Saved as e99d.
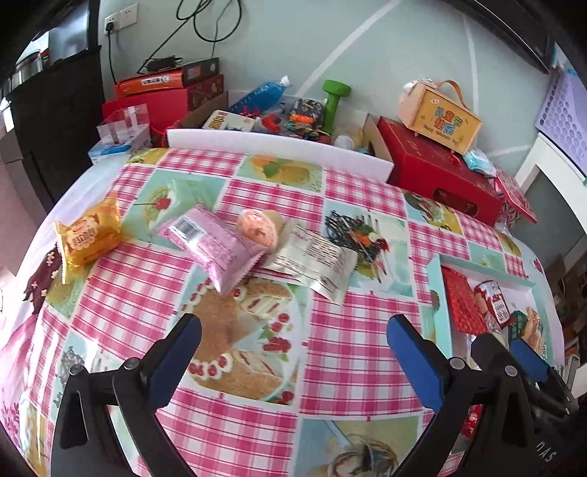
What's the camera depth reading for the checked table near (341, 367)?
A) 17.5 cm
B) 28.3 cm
A)
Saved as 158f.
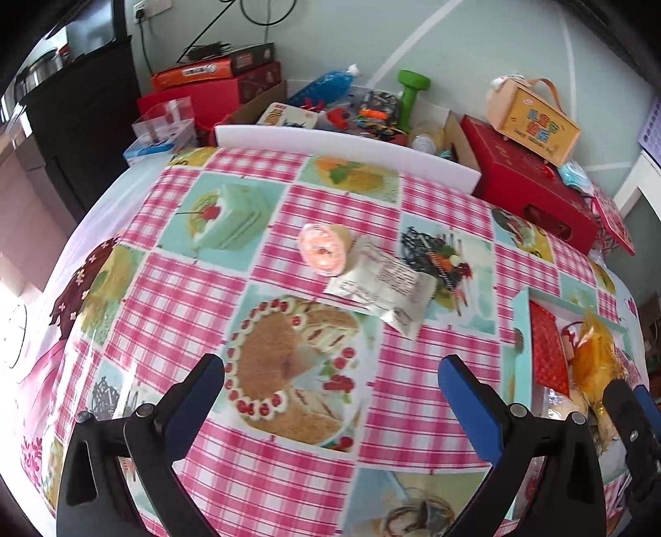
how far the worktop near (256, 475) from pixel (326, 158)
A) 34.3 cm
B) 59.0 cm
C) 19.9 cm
A)
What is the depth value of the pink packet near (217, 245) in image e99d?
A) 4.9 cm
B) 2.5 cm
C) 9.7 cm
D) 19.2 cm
D)
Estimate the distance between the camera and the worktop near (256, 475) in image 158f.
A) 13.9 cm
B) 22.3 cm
A)
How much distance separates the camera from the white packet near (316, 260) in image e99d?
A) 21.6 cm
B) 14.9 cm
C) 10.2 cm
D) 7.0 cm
A)
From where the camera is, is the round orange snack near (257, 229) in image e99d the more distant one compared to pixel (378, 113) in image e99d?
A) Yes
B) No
B)
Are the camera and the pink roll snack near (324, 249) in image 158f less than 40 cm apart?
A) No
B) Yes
B)
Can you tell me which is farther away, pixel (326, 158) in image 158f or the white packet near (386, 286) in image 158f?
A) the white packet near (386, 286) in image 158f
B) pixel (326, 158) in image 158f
B)
